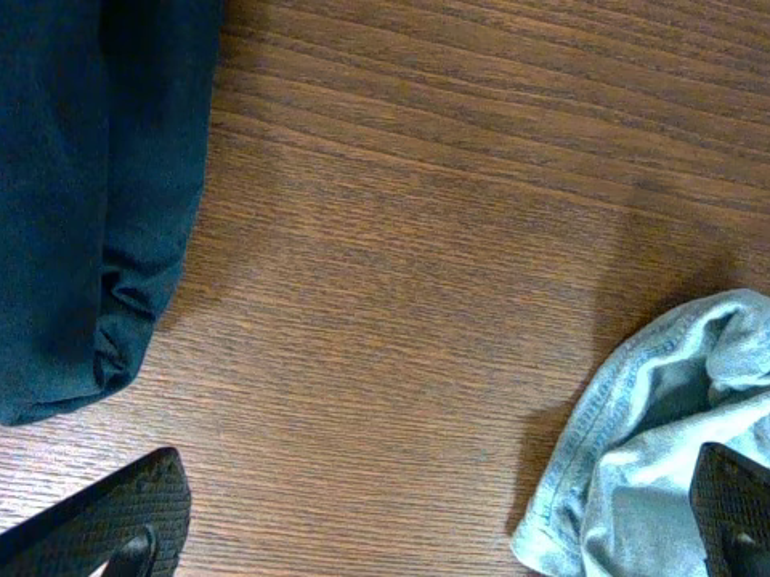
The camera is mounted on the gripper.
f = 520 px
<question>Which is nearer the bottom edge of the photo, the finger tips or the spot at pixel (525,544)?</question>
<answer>the spot at pixel (525,544)</answer>
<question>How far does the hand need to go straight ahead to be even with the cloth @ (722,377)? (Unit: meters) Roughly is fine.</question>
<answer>0.05 m</answer>
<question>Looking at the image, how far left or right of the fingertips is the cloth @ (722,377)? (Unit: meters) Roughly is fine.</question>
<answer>0.08 m right</answer>
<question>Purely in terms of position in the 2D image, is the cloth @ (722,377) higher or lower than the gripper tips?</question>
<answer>higher</answer>
